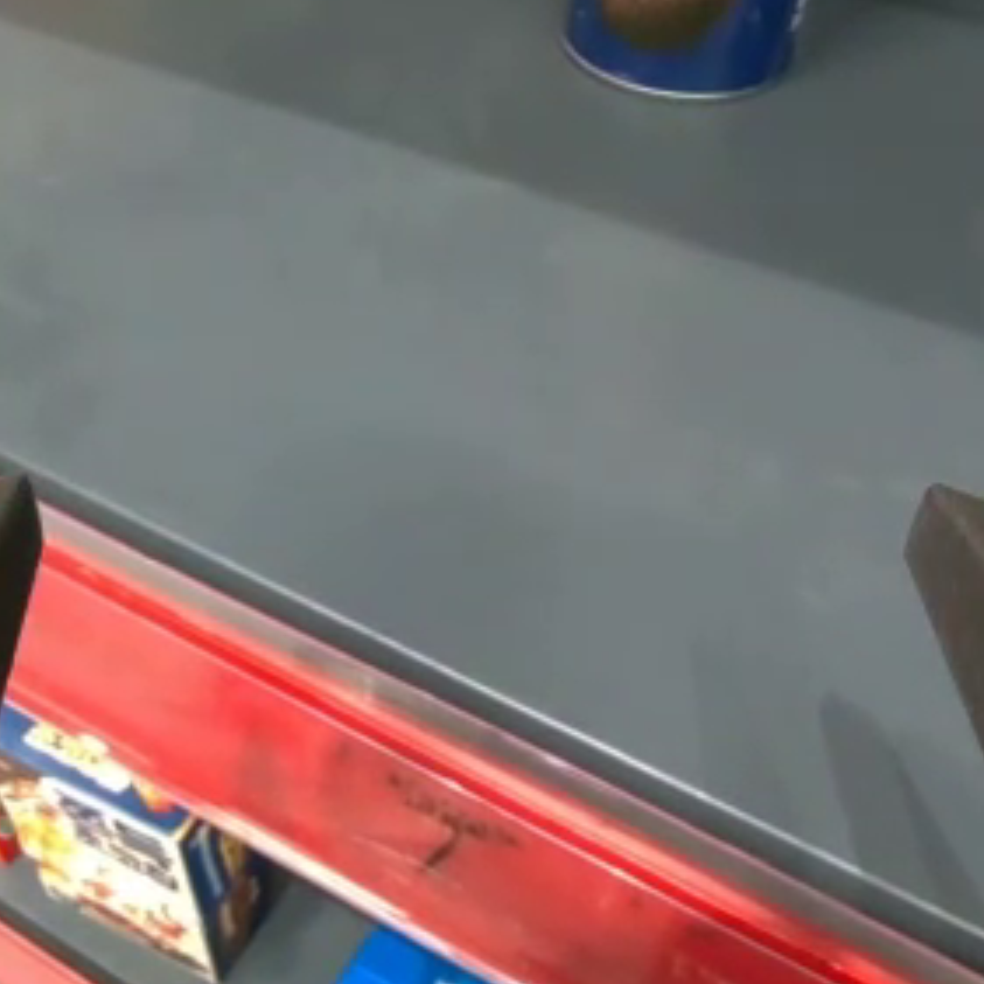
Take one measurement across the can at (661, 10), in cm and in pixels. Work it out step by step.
Actual size ≈ 5.6 cm
Edge pixels: (569, 10), (803, 10)
Size in the image = 803 − 569 = 234 px
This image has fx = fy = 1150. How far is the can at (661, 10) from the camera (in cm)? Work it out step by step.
Depth = focal length × actual size / size in the image = 1150 × 5.6 / 234 = 27.5 cm
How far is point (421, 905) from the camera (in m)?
0.193
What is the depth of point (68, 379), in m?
0.210
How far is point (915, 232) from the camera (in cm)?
23.7
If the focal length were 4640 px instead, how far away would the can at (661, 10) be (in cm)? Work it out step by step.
Depth = focal length × actual size / size in the image = 4640 × 5.6 / 234 = 111.0 cm
